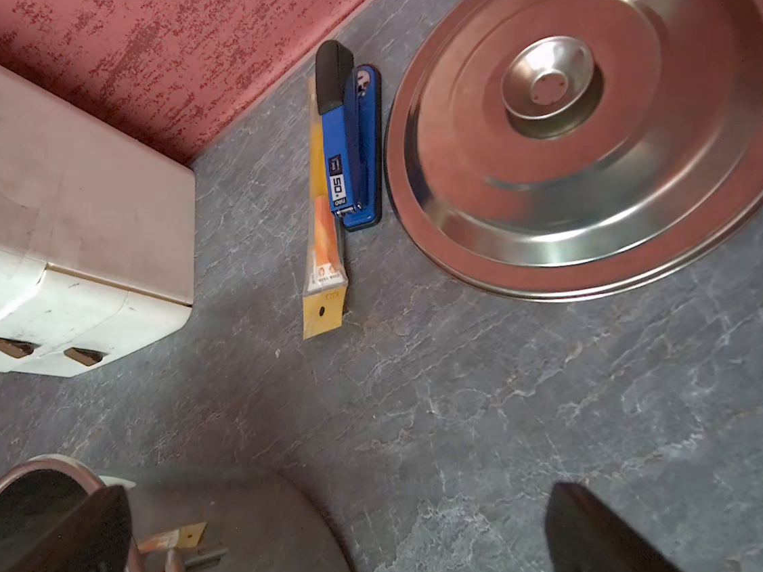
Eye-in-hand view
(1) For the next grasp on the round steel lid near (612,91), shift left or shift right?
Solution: right
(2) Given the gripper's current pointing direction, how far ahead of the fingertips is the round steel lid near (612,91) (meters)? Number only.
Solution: 0.237
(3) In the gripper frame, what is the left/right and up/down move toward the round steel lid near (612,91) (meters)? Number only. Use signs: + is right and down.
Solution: (0.174, -0.045)
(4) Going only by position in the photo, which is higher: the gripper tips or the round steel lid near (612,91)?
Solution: the round steel lid near (612,91)
